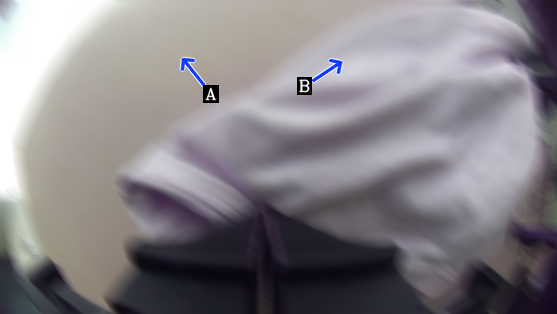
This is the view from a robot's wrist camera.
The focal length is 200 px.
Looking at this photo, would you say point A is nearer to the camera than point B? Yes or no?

no

